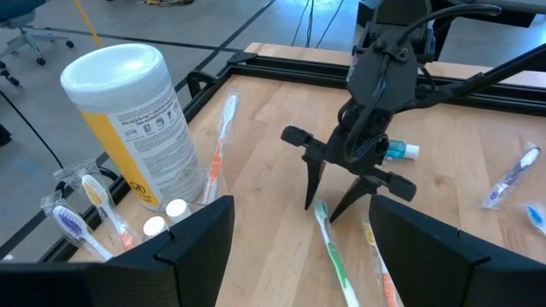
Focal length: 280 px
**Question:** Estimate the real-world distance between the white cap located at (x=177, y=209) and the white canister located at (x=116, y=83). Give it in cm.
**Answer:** 14.1 cm

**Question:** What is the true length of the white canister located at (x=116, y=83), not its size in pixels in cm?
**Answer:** 19.8 cm

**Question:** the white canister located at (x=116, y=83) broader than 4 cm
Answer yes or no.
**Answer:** Yes

